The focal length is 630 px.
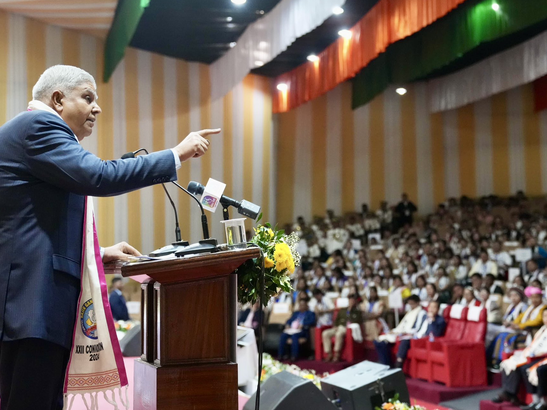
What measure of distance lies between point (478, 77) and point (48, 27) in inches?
297

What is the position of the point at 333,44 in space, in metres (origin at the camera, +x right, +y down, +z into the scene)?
(0.97, -2.60, 10.21)

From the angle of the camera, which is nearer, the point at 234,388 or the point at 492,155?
the point at 234,388

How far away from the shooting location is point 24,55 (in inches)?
377

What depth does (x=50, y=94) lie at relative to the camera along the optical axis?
62.1 inches

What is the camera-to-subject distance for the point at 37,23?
9840 millimetres

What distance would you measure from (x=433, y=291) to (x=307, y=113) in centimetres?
763

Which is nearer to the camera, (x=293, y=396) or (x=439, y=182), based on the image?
(x=293, y=396)

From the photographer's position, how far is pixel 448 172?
14702 millimetres

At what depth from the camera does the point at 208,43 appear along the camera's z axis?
11.2 m

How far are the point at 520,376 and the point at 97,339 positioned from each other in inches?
192

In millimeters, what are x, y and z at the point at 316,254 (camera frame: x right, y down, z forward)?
(863, 991, 12671)

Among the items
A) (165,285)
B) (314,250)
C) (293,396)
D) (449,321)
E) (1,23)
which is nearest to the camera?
(165,285)

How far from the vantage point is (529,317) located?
6488mm

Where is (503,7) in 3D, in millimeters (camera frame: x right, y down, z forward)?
(2704, -2326, 7449)

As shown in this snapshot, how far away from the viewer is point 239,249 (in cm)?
174

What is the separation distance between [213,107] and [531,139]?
686 cm

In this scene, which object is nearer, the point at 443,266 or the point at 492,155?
the point at 443,266

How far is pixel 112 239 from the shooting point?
35.7ft

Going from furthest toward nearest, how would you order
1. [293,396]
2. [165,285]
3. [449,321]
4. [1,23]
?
[1,23] → [449,321] → [293,396] → [165,285]

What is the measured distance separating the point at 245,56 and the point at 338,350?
15.2 feet

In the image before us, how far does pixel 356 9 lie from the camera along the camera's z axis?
9.98m

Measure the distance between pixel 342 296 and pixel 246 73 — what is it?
3.86 meters
